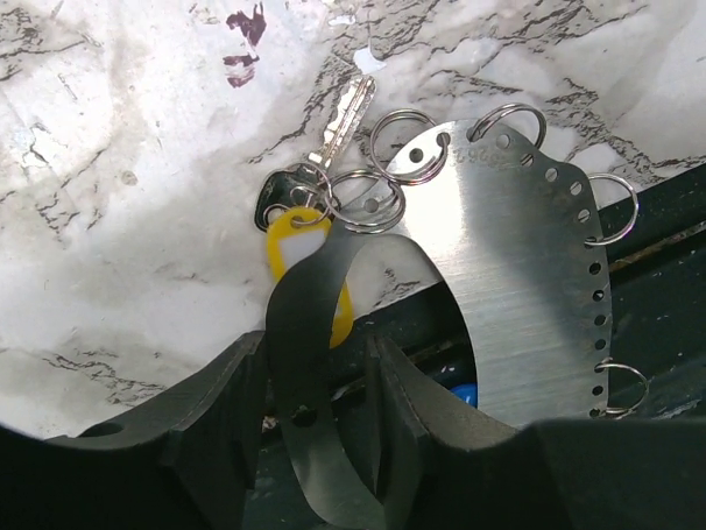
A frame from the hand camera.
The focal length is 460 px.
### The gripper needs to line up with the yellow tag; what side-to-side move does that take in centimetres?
0.8 to the left

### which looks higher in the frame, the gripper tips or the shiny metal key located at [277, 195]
the shiny metal key located at [277, 195]

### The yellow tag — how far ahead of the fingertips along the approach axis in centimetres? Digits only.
2.0

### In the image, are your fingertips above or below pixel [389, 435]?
above

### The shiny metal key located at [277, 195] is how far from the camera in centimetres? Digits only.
13.8

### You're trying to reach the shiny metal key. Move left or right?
left

